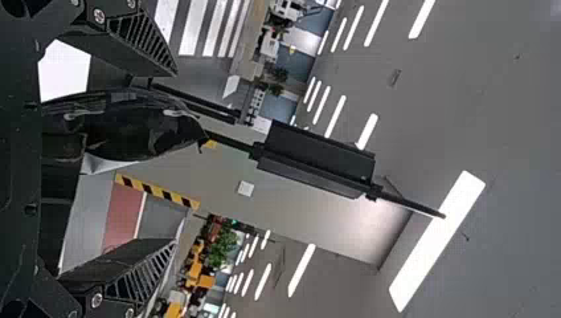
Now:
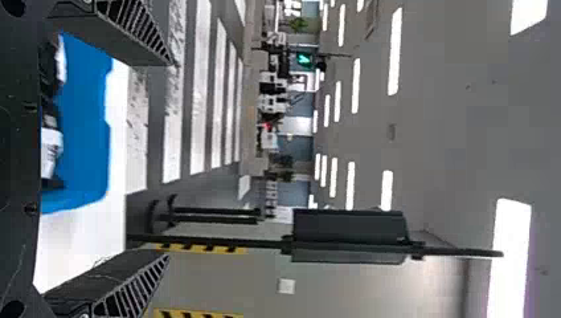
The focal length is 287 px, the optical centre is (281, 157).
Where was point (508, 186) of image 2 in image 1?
[477, 162]
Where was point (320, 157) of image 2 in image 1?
[315, 81]
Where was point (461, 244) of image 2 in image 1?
[413, 198]
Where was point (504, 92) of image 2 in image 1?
[522, 71]
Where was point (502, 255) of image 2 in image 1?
[444, 217]
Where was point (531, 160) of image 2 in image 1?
[509, 145]
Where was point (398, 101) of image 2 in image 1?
[415, 47]
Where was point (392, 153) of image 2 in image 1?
[386, 98]
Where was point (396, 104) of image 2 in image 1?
[411, 49]
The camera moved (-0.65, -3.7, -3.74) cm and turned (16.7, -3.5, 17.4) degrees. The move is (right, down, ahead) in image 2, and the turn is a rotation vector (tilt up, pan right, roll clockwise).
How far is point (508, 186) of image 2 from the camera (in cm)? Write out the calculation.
Match in image 1: (477, 162)
Lens distortion: small
Without the rotation = (477, 162) rotated by (-16.7, 3.5, -17.4) degrees = (512, 182)
Parallax in x = 512 − 508 = 4 px, too small to triangulate
Depth by eye ≈ 197.7 cm
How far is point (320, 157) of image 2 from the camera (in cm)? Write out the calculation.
Match in image 1: (315, 81)
Lens distortion: small
Without the rotation = (315, 81) rotated by (-16.7, 3.5, -17.4) degrees = (320, 156)
Parallax in y = 156 − 157 = -1 px, too small to triangulate
Depth by eye ≈ 930.7 cm
